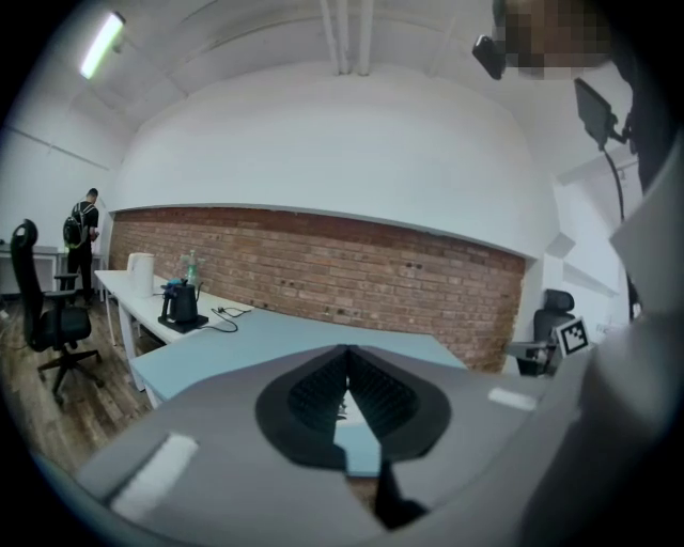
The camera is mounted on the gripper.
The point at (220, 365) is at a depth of 15.2 in.
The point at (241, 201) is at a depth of 34.4 in.
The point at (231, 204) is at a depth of 35.3 in.
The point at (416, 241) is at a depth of 38.3 in.
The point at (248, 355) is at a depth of 19.2 in.
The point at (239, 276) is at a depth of 39.4 in.
